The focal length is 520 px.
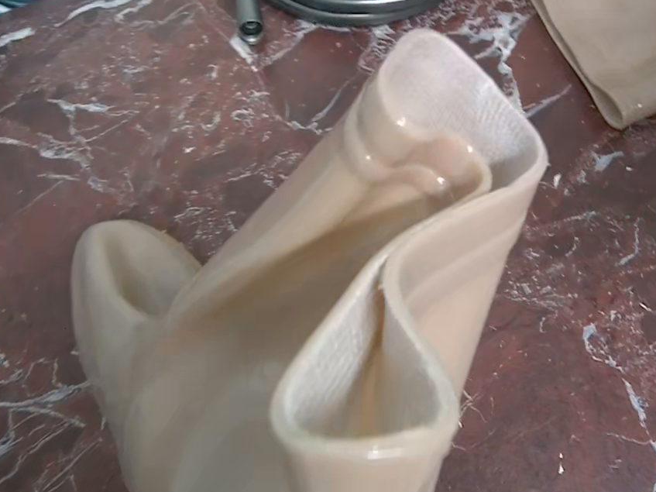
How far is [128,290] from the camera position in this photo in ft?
1.004

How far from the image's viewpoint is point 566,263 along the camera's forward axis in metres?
0.333

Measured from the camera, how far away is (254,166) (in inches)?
15.34

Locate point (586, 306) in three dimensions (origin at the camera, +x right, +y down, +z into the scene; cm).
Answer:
(16.2, 3.5, 31.9)

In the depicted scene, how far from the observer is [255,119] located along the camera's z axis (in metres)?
0.408

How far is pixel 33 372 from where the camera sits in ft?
1.117

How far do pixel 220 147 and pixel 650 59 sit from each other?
0.332 m

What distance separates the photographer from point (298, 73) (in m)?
0.425

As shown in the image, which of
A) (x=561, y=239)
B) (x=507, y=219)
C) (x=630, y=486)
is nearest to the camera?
(x=507, y=219)

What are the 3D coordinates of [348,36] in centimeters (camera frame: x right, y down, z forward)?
(1.8, -16.8, 43.7)

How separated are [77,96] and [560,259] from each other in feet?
1.295

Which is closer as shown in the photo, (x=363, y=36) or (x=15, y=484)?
(x=15, y=484)

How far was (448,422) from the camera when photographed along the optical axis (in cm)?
7.5

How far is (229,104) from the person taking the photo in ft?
1.368

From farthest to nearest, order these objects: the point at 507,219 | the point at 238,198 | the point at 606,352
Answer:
1. the point at 238,198
2. the point at 606,352
3. the point at 507,219

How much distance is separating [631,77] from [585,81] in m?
0.031

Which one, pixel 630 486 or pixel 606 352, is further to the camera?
pixel 606 352

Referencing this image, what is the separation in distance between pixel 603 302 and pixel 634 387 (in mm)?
49

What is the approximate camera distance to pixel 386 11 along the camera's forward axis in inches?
16.61

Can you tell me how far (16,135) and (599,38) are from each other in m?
0.470

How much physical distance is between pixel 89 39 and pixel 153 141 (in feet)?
0.441

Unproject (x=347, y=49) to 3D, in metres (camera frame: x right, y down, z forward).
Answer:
(0.017, -0.156, 0.431)

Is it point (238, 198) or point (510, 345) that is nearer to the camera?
point (510, 345)
